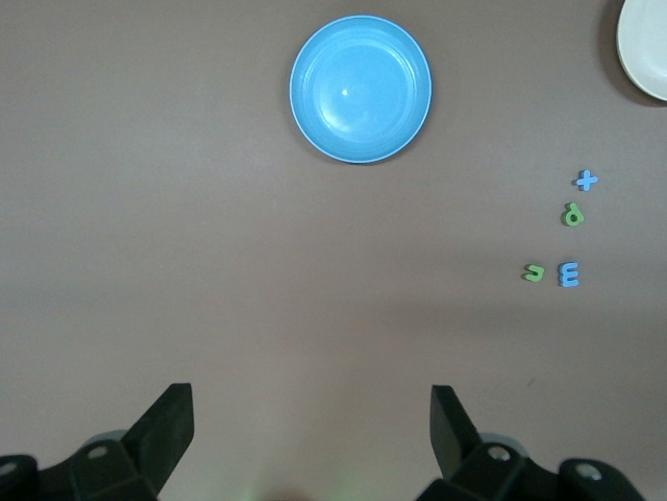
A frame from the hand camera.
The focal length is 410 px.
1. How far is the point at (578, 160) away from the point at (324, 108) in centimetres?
38 cm
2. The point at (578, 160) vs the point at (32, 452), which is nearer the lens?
the point at (578, 160)
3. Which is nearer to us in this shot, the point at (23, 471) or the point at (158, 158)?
the point at (23, 471)
